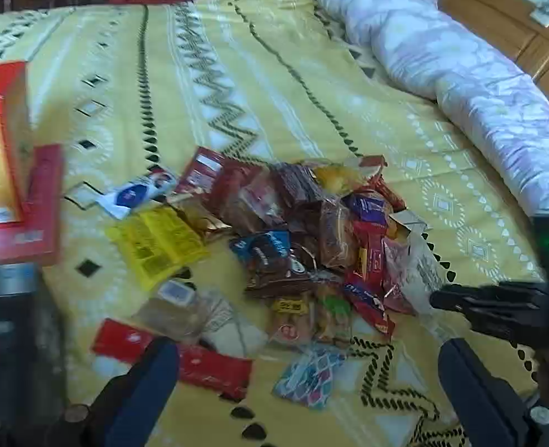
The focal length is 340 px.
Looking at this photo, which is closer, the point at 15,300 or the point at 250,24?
the point at 15,300

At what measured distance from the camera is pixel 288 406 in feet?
0.78

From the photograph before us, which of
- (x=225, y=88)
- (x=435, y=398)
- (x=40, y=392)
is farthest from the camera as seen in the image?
(x=225, y=88)

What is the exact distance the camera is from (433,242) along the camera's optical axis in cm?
44.7

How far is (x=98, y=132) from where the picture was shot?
411 millimetres

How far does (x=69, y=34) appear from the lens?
0.63m

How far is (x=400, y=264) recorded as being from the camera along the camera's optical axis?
1.138 feet

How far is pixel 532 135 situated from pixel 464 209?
9.59 inches

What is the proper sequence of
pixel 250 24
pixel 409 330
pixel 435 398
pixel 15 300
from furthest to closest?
pixel 250 24, pixel 409 330, pixel 435 398, pixel 15 300

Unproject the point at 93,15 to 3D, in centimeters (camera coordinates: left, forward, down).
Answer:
(53.9, 75.9, -61.5)

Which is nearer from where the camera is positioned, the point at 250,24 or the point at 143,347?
the point at 143,347

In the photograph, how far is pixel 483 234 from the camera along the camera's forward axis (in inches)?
18.75

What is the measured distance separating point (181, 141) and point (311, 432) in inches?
15.41

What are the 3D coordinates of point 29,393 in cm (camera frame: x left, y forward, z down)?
(14.0, 13.5, 8.9)

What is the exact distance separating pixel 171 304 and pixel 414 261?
248 millimetres

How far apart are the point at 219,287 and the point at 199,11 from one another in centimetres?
102.3

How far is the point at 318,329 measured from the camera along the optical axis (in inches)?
11.44

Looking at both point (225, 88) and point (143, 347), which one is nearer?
point (143, 347)

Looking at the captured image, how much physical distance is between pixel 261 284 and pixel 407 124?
0.51m

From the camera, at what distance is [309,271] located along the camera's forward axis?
13.07 inches

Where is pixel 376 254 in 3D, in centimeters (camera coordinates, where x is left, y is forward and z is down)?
(-10.8, 35.0, 3.2)

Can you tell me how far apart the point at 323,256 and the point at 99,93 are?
44.1cm

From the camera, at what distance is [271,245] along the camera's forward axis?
0.33 metres
